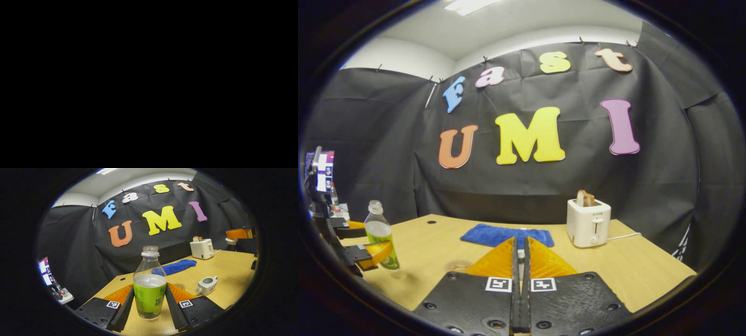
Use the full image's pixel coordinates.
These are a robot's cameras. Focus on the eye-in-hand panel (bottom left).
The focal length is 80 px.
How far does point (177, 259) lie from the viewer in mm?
674

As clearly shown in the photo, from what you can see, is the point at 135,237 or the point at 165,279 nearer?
the point at 165,279

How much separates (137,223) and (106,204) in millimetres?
671

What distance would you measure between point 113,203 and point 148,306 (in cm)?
112.1

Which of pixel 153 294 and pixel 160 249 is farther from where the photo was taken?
pixel 160 249

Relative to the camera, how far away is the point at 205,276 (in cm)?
26.8

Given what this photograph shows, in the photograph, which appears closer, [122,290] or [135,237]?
[122,290]

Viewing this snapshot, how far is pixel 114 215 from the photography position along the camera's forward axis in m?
0.684

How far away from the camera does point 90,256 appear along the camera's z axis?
0.603 m

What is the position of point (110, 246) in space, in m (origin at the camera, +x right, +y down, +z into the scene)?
(-0.400, -0.074, 0.687)

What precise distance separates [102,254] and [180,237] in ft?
2.725

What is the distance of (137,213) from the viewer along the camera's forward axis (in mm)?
642

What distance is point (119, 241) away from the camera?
2.230 feet

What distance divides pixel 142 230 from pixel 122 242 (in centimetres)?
24.2

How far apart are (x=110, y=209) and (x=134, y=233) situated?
1.789 feet

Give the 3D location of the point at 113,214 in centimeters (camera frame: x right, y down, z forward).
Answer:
(-41.2, -50.5, 68.4)

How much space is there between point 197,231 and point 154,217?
1.492ft

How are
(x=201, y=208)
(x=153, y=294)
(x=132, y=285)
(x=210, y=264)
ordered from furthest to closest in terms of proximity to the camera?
(x=201, y=208) → (x=210, y=264) → (x=132, y=285) → (x=153, y=294)

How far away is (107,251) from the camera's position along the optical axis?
0.688m

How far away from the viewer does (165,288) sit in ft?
0.363

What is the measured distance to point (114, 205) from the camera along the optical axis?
26.47 inches

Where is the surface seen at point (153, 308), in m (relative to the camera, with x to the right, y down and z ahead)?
(0.008, 0.113, 0.097)

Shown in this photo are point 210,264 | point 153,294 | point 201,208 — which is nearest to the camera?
point 153,294
